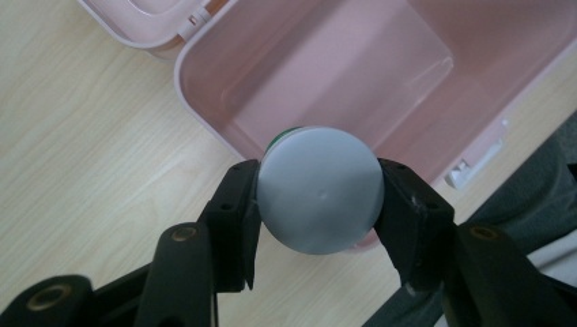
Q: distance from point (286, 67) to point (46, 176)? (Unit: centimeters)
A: About 25cm apart.
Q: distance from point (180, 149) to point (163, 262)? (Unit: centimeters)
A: About 24cm apart.
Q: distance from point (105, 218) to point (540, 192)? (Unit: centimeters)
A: About 53cm apart.
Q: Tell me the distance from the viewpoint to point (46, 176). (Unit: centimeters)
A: Depth: 28cm.
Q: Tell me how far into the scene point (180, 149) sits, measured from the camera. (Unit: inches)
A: 11in, roughly.
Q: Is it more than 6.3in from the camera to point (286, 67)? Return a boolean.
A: True
